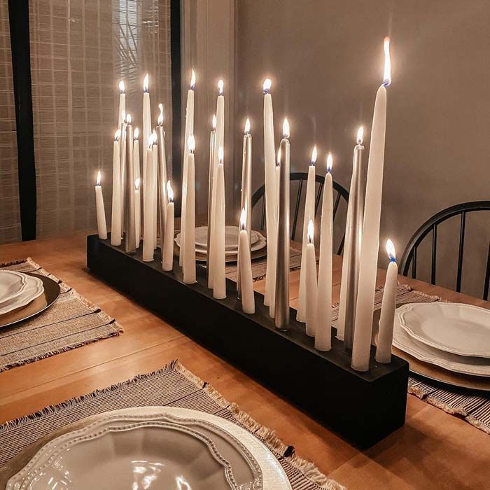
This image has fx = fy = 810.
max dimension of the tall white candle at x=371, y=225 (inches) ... 13.8
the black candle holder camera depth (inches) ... 37.6
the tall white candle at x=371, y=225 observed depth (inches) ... 33.6
